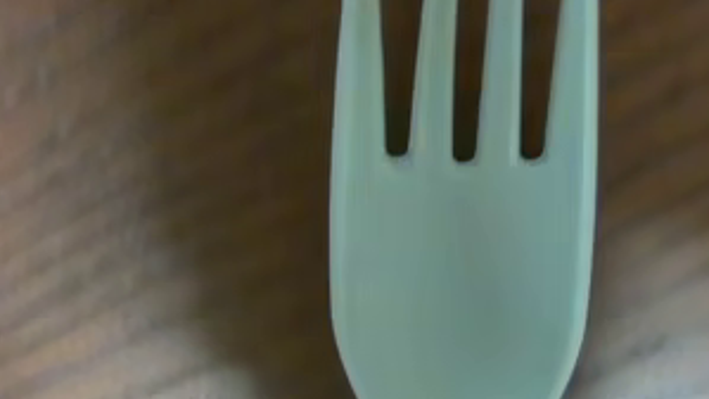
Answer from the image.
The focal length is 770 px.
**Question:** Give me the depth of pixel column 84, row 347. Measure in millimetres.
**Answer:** about 89 mm

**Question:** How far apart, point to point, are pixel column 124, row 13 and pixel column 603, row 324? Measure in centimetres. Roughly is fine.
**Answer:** about 6 cm

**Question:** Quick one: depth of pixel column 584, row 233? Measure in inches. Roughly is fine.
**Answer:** about 3 in

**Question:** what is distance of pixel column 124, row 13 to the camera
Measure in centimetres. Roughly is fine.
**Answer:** about 8 cm

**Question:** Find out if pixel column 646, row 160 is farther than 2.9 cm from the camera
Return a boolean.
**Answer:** true

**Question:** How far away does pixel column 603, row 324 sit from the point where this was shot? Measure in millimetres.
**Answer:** about 78 mm

